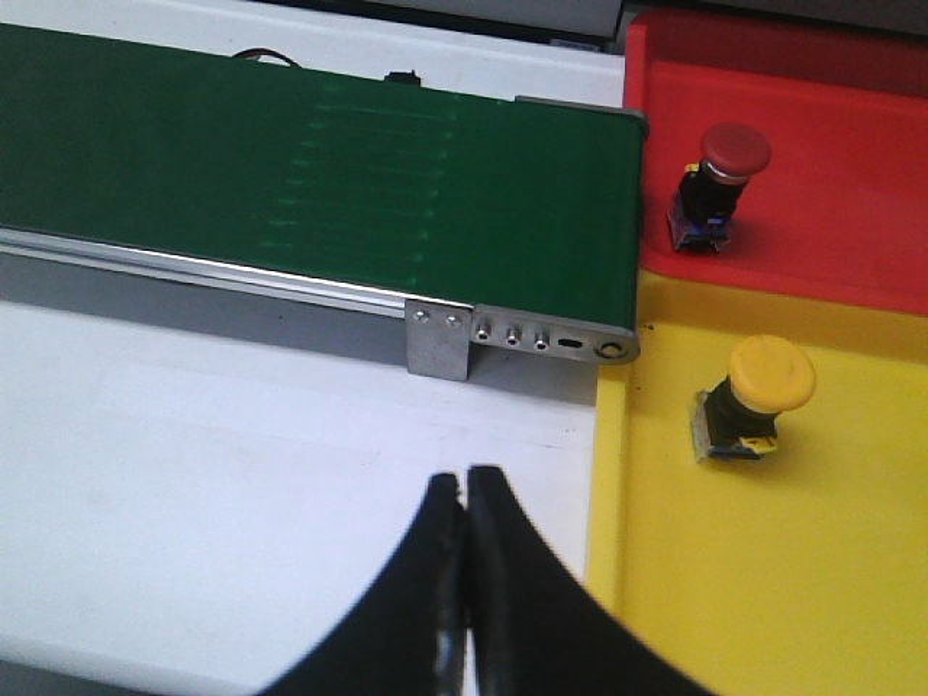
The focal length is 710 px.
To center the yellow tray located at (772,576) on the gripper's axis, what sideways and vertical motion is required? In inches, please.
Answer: The sideways and vertical offset from the gripper's axis to the yellow tray located at (772,576) is 5.7 in right and 6.3 in down.
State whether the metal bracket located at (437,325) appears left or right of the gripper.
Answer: Left, judging by the image.
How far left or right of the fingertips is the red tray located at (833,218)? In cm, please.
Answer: Roughly 23.9 cm right for the red tray located at (833,218).
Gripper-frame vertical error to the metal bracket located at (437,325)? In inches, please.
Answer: The up/down move of the end effector in its own frame that lines it up with the metal bracket located at (437,325) is 2.0 in down.
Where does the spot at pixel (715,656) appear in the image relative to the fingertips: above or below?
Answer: In the image, the spot at pixel (715,656) is below the fingertips.
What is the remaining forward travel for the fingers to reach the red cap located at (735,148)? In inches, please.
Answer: The red cap located at (735,148) is 12.0 in ahead.
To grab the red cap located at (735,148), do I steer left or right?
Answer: I'd say right.
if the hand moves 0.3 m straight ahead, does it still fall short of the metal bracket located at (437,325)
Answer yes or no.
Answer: No.
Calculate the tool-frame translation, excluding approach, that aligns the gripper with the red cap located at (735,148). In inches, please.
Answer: To line the gripper up with the red cap located at (735,148) in its own frame, it should move 5.7 in right and 1.1 in up.
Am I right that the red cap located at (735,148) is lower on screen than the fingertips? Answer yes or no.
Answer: No.
